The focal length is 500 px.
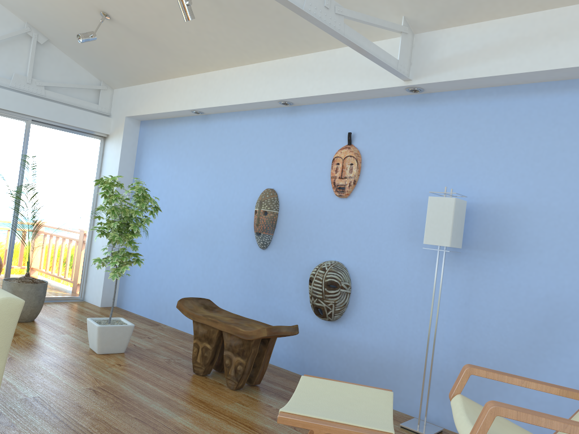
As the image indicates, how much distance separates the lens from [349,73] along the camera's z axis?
3721mm

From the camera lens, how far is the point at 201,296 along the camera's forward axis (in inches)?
192

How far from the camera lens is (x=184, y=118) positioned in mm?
5347

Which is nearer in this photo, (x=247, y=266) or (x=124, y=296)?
(x=247, y=266)

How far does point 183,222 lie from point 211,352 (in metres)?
1.90

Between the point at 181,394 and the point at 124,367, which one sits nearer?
the point at 181,394

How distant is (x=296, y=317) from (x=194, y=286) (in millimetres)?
1344

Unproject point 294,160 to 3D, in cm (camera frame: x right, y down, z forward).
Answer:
(5, -48, 426)

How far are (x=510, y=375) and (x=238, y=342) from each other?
5.84ft

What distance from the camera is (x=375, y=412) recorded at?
85.6 inches

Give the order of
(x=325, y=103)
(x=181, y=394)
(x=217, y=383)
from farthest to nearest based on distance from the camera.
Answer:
(x=325, y=103) → (x=217, y=383) → (x=181, y=394)

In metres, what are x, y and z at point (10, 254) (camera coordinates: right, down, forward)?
(-2.94, 0.39, 5.28)

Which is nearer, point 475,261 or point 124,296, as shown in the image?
point 475,261

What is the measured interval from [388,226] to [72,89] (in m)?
4.09

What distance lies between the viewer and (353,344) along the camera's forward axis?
12.1 feet

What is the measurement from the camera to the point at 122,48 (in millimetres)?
5026

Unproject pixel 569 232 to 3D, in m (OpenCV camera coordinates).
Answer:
(1.58, 0.09, 2.84)

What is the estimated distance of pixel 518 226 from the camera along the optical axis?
3019 mm

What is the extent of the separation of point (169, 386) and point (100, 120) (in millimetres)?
3663

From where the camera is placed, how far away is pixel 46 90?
543 cm

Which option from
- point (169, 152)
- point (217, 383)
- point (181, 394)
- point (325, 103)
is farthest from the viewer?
point (169, 152)

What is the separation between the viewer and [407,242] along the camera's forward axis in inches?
137

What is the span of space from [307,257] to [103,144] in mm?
3301
